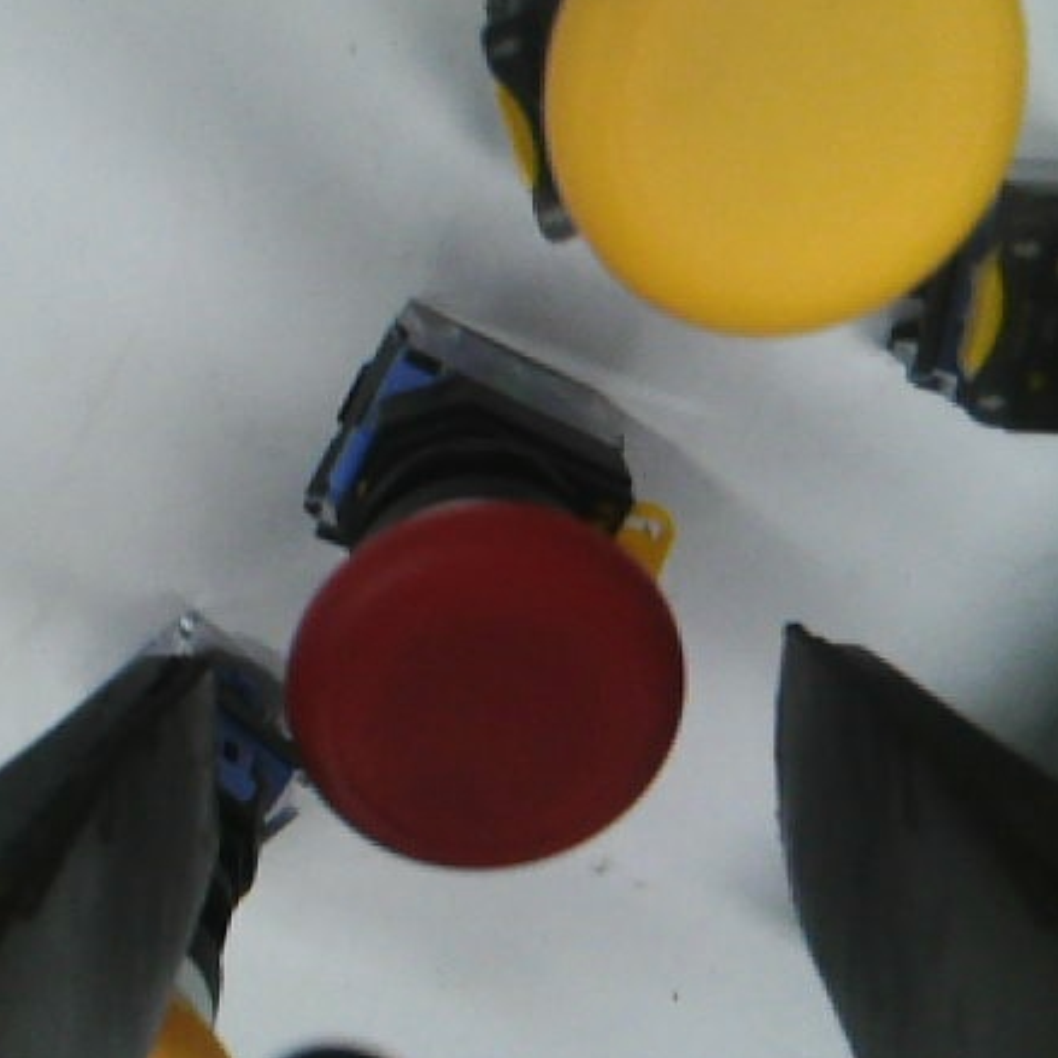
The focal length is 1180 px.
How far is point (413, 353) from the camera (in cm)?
15.5
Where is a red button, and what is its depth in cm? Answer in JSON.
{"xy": [485, 685], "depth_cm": 11.2}
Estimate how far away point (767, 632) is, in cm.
19.8
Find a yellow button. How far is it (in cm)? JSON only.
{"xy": [786, 112], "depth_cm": 9.3}
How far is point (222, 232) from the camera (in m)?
0.17
